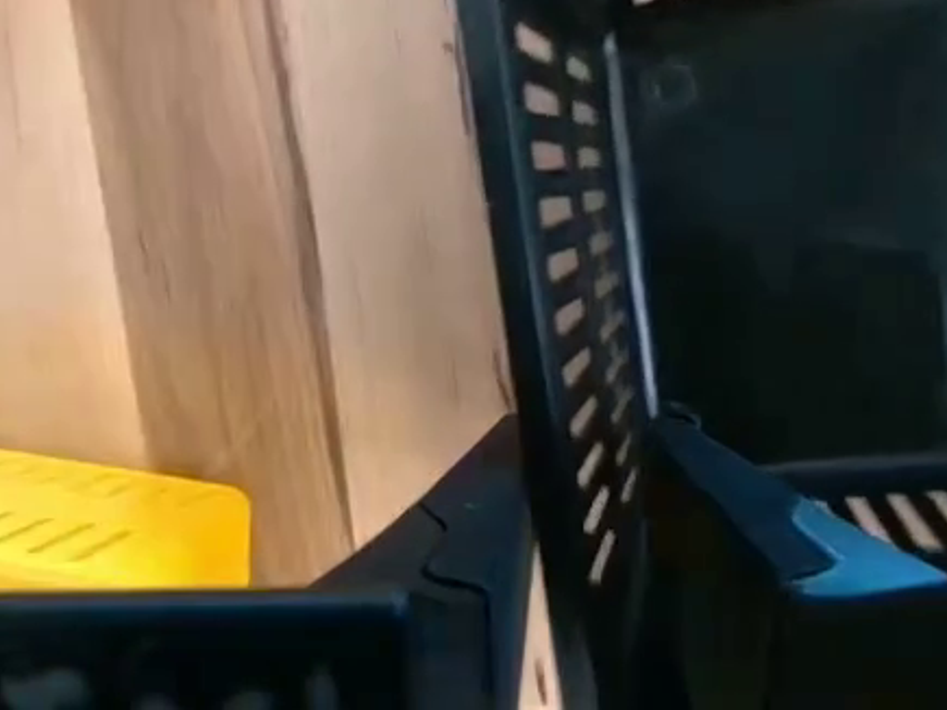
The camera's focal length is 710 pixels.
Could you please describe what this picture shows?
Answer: A close view from a gripper shows its dark jaws at the side wall of a black slotted plastic basket on a wood-grain surface, with part of a yellow slotted plastic object at the left.
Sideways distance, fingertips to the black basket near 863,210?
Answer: Right by 2.0 inches
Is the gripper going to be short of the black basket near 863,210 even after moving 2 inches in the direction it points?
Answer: No
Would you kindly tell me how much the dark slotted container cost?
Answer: I'm sorry, but the photo can't show what the container cost.
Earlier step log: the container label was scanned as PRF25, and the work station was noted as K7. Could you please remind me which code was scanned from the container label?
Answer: The code was PRF25.
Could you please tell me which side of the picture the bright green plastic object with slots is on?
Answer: The bright slotted plastic object is actually yellow rather than green, and it is on the left side.
